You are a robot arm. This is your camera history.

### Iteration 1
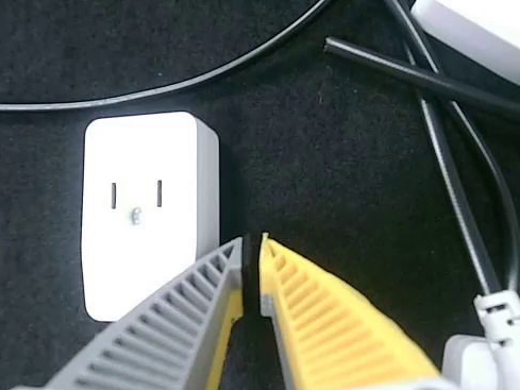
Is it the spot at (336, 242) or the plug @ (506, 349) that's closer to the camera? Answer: plug @ (506, 349)
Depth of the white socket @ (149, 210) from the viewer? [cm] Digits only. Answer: 11.0
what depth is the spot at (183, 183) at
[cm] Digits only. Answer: 10.9

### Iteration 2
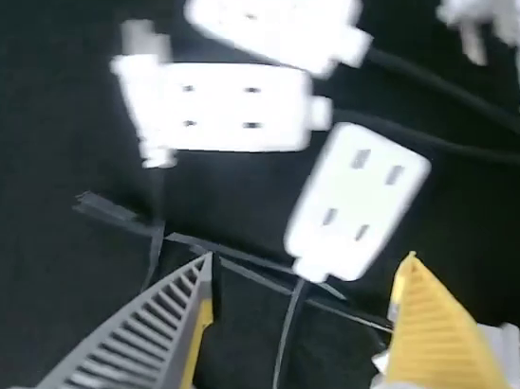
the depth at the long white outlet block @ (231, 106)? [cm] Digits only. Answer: 14.8
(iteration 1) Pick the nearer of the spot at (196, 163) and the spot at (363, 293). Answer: spot at (196, 163)
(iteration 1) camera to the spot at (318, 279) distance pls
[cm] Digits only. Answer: 10.8

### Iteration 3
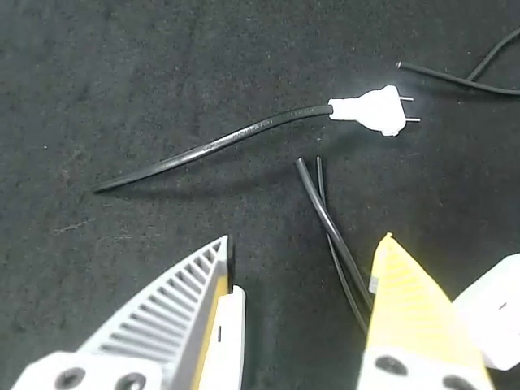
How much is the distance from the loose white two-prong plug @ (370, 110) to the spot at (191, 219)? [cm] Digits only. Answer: 10.2
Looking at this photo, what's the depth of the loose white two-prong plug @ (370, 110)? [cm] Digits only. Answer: 18.0
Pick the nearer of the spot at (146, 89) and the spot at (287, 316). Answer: spot at (287, 316)
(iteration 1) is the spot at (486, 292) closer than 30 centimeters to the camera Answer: yes
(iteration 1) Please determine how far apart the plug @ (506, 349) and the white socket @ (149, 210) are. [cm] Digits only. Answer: 8.4

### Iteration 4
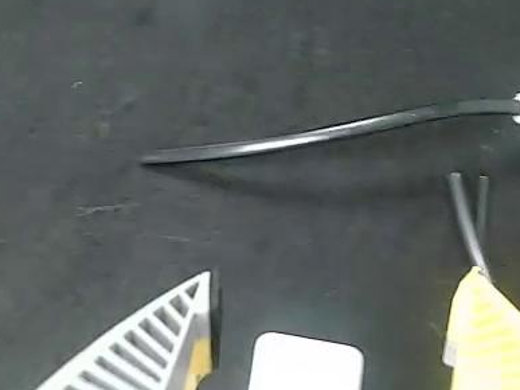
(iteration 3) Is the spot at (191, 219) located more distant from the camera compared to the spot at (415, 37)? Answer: no
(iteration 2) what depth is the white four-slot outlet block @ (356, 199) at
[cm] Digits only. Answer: 14.4
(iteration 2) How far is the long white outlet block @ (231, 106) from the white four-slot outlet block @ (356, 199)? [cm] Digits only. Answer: 5.2
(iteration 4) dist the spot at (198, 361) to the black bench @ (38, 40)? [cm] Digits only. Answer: 14.9
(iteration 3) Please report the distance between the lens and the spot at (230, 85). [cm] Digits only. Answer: 20.1
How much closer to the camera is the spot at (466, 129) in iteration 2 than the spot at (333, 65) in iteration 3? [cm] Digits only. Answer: 4.7
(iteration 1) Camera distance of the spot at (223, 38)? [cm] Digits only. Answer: 13.5
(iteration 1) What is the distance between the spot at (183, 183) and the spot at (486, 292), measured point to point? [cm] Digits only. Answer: 7.5
